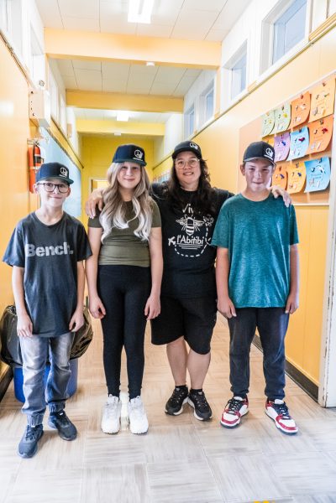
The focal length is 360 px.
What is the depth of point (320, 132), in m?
2.080
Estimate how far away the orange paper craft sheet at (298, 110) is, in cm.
228.5
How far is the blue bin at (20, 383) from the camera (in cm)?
203.1
